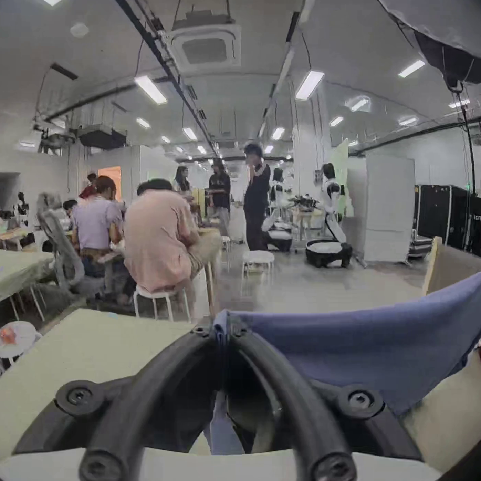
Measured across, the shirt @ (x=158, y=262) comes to 33 cm.
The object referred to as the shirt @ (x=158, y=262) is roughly 59 cm long.
